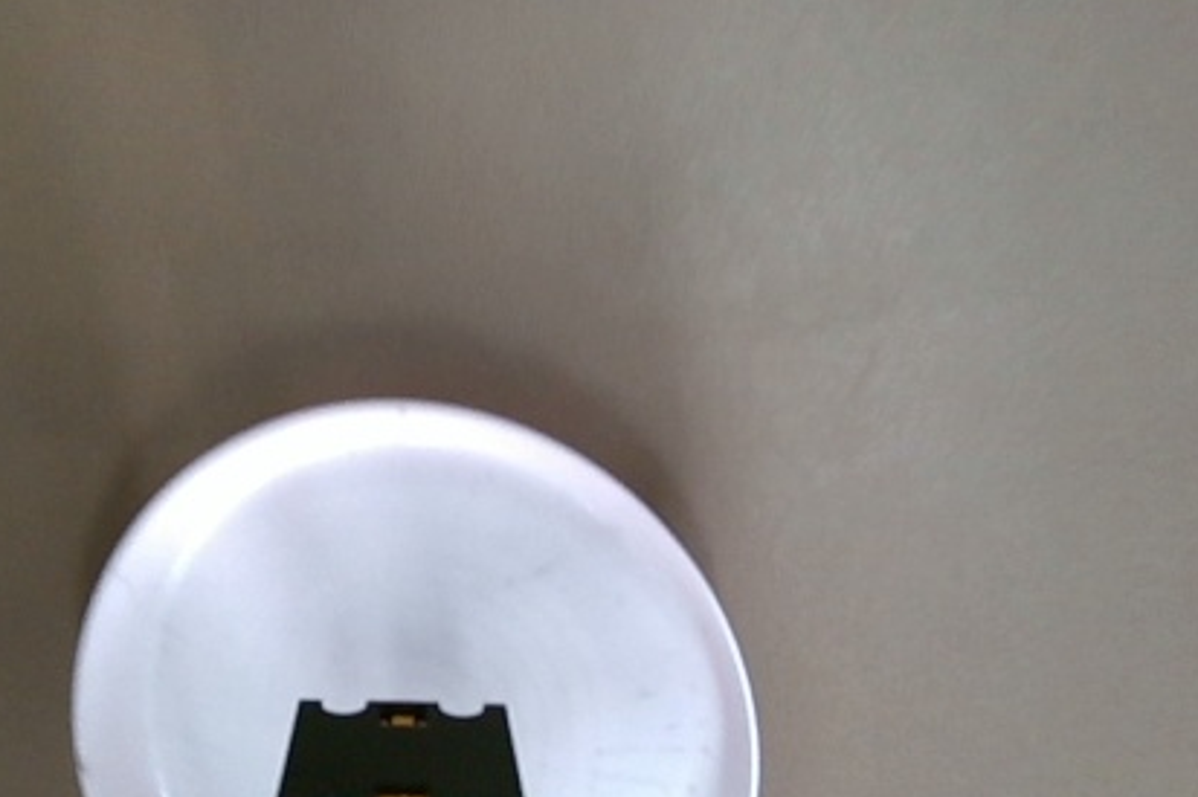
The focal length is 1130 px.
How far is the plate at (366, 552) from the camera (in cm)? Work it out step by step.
Actual span ≈ 18.2 cm
Edges: (77, 670), (752, 703)
Span in pixels = sqrt((752 - 77)^2 + (703 - 670)^2) = 676 px
Distance = focal length * actual span / span in pixels = 1130 * 18.2 / 676 = 30.4 cm
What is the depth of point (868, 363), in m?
0.28
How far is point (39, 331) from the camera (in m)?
0.31
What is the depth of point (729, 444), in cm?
28.6
